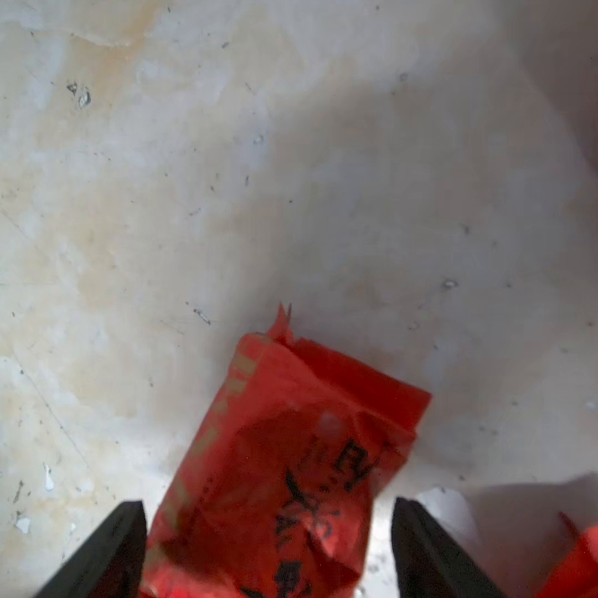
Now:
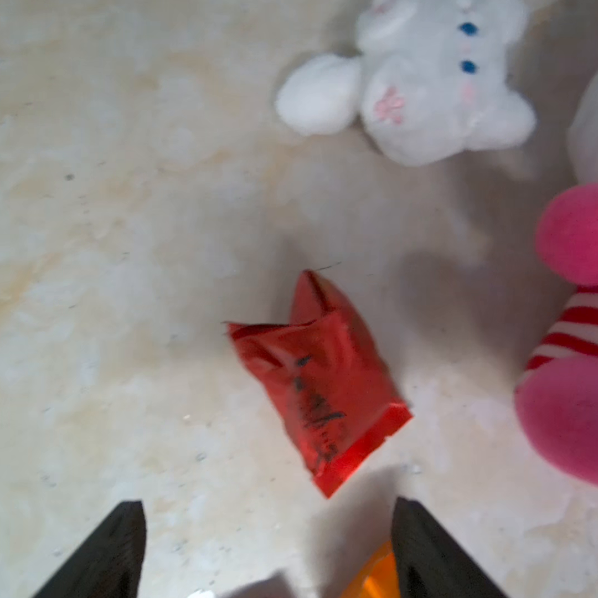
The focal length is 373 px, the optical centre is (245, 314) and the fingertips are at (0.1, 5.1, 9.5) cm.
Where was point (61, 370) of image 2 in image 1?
[212, 151]
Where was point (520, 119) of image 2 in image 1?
out of view
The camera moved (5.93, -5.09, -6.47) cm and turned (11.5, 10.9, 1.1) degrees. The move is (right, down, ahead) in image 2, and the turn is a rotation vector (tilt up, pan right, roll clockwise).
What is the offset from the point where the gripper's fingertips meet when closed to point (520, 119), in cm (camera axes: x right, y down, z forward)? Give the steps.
Match in image 1: out of view, so can't triangulate
Depth ≈ 15.1 cm
Right of the camera ≈ 11.1 cm
Down from the camera ≈ -7.4 cm
Offset = (right, down, depth) − fingertips = (11.1, -7.4, 15.1) − (0.1, 5.1, 9.5) = (11.0, -12.5, 5.6) cm
Is that point where the fingertips would close? no
